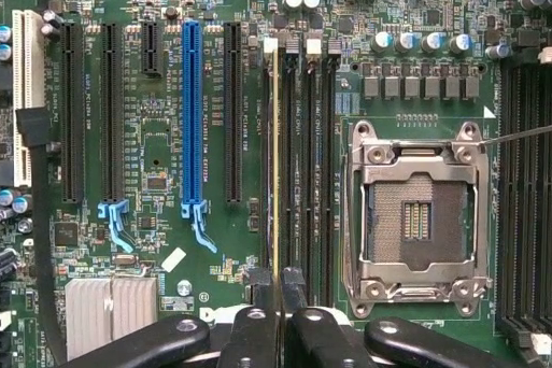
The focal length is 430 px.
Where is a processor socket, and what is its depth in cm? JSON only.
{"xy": [419, 216], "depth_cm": 21.9}
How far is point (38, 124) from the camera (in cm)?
19.8
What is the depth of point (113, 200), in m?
0.209
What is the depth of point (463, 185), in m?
0.217
